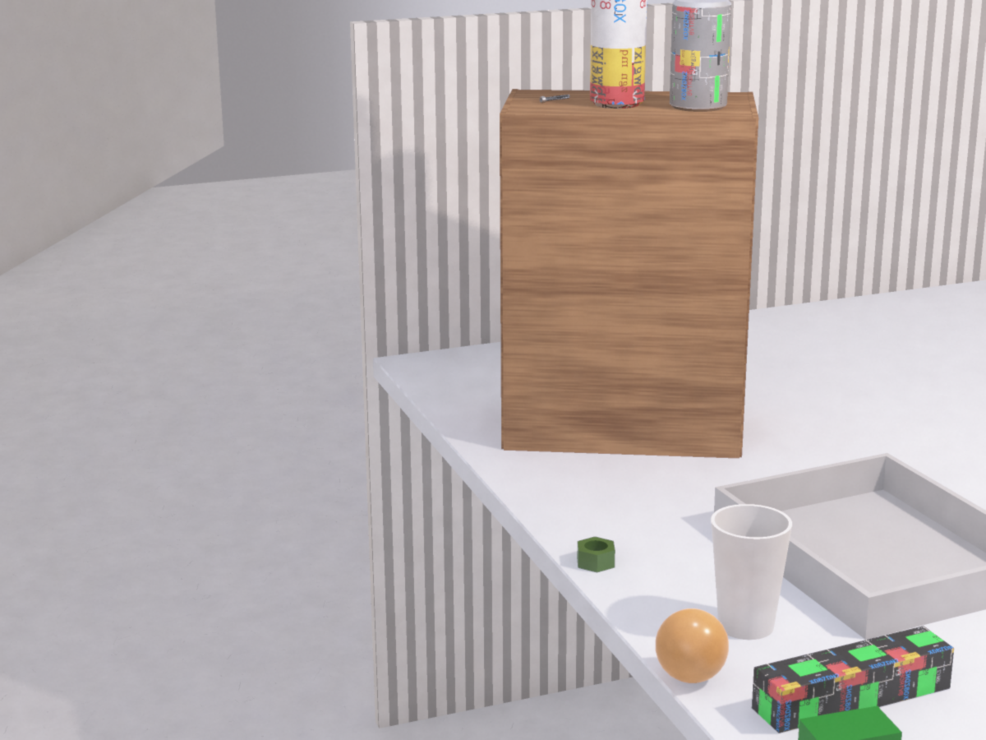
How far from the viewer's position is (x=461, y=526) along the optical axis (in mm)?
2466

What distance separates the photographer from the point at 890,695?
4.781 ft

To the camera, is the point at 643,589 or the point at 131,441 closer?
the point at 643,589

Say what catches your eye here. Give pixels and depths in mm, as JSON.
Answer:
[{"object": "box", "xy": [852, 677], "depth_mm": 1432}, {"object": "tray", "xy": [876, 542], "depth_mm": 1759}]

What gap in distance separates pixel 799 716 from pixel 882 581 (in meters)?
0.30

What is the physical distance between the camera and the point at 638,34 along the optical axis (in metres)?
1.87

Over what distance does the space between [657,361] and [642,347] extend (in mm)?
25

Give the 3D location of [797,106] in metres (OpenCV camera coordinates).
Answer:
(0.449, -0.389, 2.433)

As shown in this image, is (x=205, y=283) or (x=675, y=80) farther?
(x=205, y=283)

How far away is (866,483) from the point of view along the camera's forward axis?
187.3 centimetres

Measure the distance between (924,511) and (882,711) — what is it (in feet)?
1.55

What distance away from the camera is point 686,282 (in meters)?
1.91

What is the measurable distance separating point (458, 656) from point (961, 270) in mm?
1007

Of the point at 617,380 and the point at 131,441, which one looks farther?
the point at 131,441

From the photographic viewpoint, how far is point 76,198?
523.9 centimetres

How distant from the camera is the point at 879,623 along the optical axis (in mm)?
1571

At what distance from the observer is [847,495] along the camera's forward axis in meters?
1.87

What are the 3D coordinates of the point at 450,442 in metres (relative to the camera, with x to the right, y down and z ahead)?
(-0.052, 0.090, 2.033)
